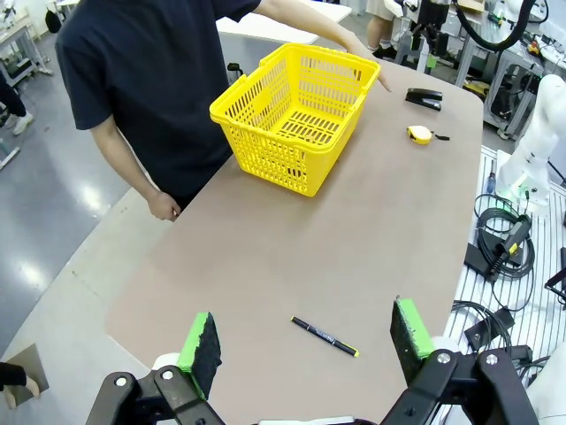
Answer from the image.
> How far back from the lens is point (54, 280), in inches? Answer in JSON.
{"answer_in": 59.7}
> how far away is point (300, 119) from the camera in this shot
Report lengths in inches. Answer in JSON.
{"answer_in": 33.1}
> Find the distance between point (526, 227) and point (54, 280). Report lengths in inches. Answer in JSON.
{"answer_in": 87.3}
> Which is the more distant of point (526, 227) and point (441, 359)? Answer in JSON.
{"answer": "point (526, 227)"}
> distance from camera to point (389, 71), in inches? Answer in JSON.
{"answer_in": 39.4}
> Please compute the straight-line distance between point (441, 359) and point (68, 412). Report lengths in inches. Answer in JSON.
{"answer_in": 70.2}
